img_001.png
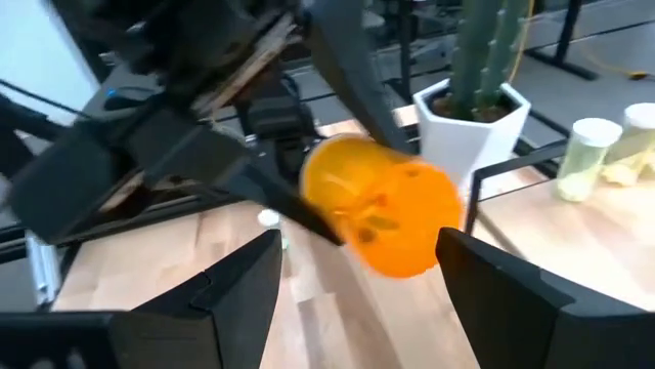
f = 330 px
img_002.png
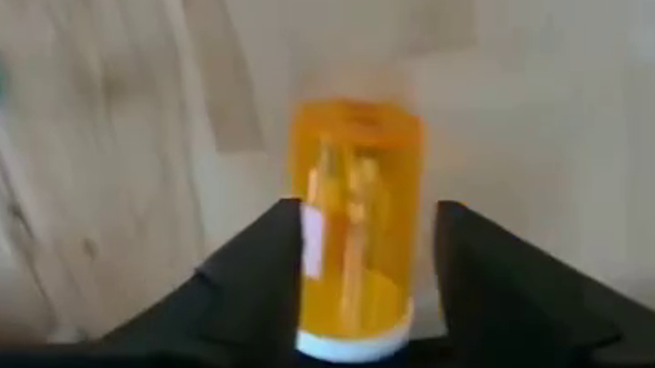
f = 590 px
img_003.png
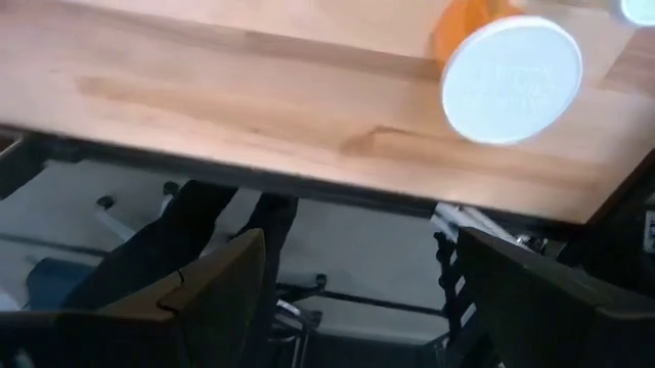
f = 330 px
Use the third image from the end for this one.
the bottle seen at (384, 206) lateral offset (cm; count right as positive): +0.8
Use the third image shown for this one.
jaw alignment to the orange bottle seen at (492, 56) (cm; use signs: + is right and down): (+4.2, -5.7)
